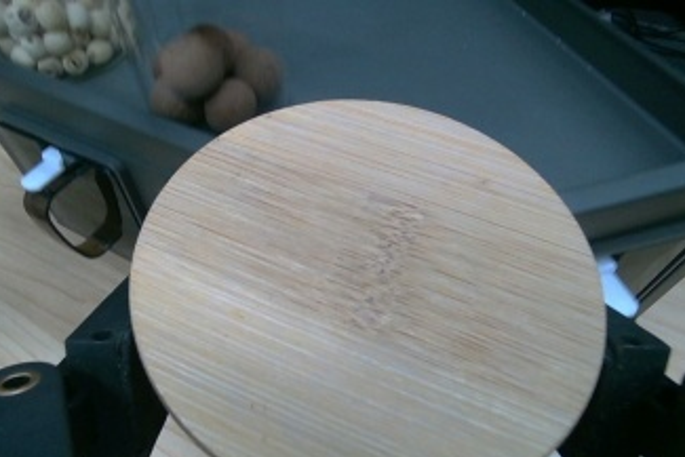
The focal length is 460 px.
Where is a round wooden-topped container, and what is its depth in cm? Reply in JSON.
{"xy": [367, 310], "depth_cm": 6.5}
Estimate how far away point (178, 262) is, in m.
0.068
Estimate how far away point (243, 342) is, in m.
0.063
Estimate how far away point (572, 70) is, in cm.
21.6
